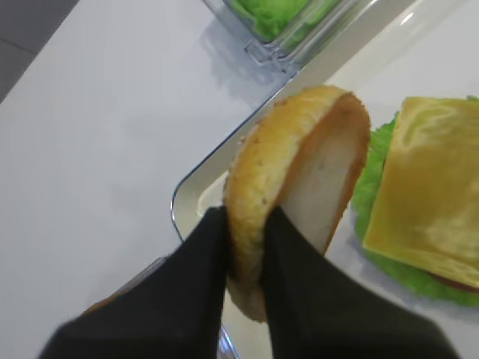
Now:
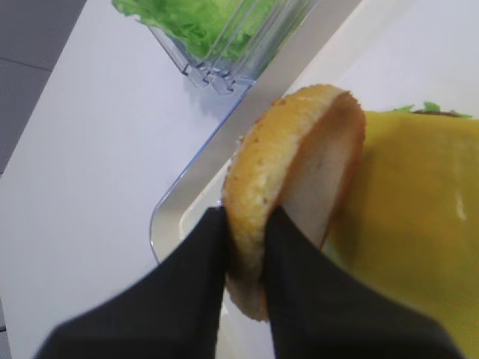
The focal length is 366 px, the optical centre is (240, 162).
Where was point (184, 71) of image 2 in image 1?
[246, 48]
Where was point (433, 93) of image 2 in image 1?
[463, 93]
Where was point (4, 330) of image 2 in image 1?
out of view
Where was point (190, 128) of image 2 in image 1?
[214, 109]
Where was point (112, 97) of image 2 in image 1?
[123, 73]
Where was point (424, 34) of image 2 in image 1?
[458, 44]
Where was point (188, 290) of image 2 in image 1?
on the gripper
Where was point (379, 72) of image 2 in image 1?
[415, 72]
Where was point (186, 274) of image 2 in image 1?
on the gripper
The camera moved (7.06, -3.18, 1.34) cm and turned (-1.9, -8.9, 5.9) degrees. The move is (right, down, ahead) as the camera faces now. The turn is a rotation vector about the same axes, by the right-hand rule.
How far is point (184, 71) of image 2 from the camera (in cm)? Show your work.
Same point in image 1: (246, 48)
Lens distortion: small
Without the rotation = (246, 48) rotated by (1.9, 8.9, -5.9) degrees = (291, 30)
Disparity in x = 291 - 184 = 107 px
Pixels from centre = 291 - 240 = 51 px
Depth = (focal length × move right - pixels from centre × move ahead) / disparity = (366 × 7.06 - 51 × 1.34) / 107 = (2583.96 - 68.34) / 107 = 2515.62 / 107 = 23.5 cm
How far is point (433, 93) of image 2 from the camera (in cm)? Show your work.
Same point in image 1: (463, 93)
Lens distortion: small
Without the rotation = (463, 93) rotated by (1.9, 8.9, -5.9) degrees = (542, 43)
Disparity in x = 542 - 433 = 109 px
Pixels from centre = 542 - 240 = 302 px
Depth = (focal length × move right - pixels from centre × move ahead) / disparity = (366 × 7.06 - 302 × 1.34) / 109 = (2583.96 - 404.68) / 109 = 2179.28 / 109 = 20.0 cm
